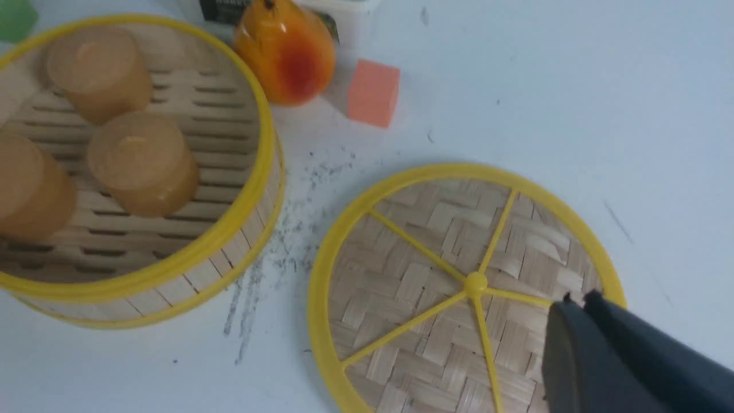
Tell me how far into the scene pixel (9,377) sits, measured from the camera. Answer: In camera coordinates, pixel (9,377) has a depth of 35.9 centimetres.
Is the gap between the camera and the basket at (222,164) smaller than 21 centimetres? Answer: no
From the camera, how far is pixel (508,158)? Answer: The z-distance from the camera to pixel (508,158) is 43.9 centimetres.
